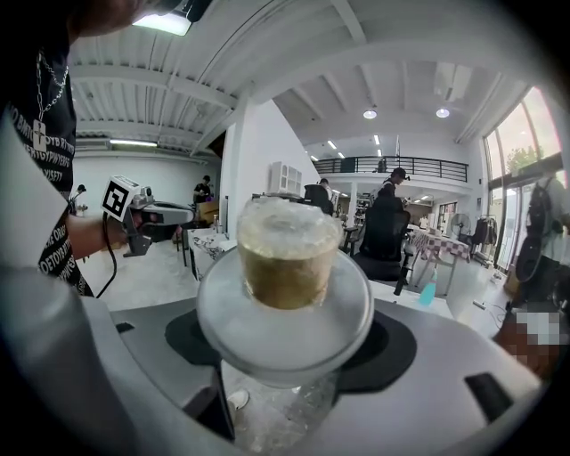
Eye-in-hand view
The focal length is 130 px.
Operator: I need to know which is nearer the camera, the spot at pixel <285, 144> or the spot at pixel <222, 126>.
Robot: The spot at pixel <222, 126>
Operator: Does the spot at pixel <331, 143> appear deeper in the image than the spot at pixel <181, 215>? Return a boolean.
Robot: True
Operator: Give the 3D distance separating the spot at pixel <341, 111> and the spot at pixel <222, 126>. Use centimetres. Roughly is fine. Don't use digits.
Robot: Six hundred six centimetres
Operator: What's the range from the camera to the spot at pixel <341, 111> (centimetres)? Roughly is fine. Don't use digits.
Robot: Five hundred one centimetres
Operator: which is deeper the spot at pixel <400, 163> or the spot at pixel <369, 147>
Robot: The spot at pixel <369, 147>
